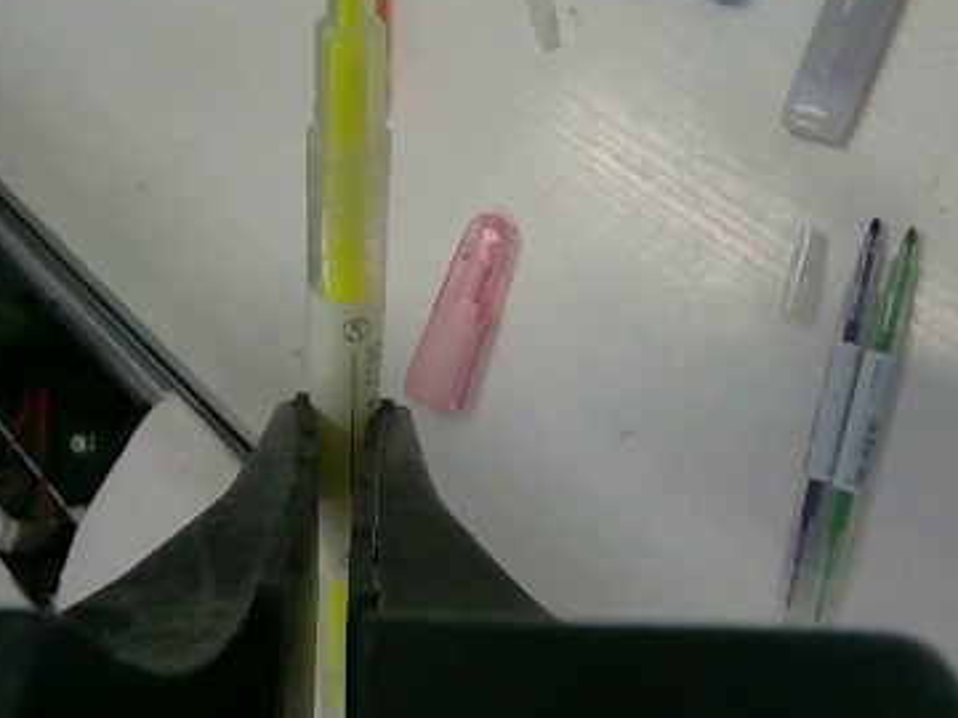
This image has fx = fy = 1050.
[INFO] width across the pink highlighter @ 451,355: 2.7 centimeters.
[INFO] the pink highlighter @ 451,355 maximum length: 8.6 centimeters.
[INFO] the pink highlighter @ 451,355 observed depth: 43.5 centimeters.
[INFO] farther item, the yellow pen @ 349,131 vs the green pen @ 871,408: The green pen.
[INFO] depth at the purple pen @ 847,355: 36.0 centimeters.
